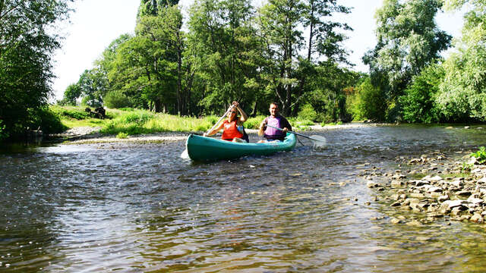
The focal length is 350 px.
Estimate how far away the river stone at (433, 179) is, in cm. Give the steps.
Edges: (422, 179), (442, 178)
Real span ~ 34.8 cm
Span in the image = sqrt((442 - 422)**2 + (179 - 178)**2) = 20 px
Distance = focal length * real span / span in the image = 350 * 34.8 / 20 = 609.0 cm
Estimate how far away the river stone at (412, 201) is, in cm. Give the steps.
Edges: (403, 202), (419, 200)
Real span ~ 21.8 cm
Span in the image = sqrt((419 - 403)**2 + (202 - 200)**2) = 16 px
Distance = focal length * real span / span in the image = 350 * 21.8 / 16 = 476.9 cm
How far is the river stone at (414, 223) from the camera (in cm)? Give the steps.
Edges: (405, 223), (422, 224)
Real span ~ 18.9 cm
Span in the image = sqrt((422 - 405)**2 + (224 - 223)**2) = 17 px
Distance = focal length * real span / span in the image = 350 * 18.9 / 17 = 389.1 cm
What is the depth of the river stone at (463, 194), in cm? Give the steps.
Edges: (455, 194), (472, 193)
Real span ~ 23.5 cm
Span in the image = sqrt((472 - 455)**2 + (194 - 193)**2) = 17 px
Distance = focal length * real span / span in the image = 350 * 23.5 / 17 = 483.8 cm
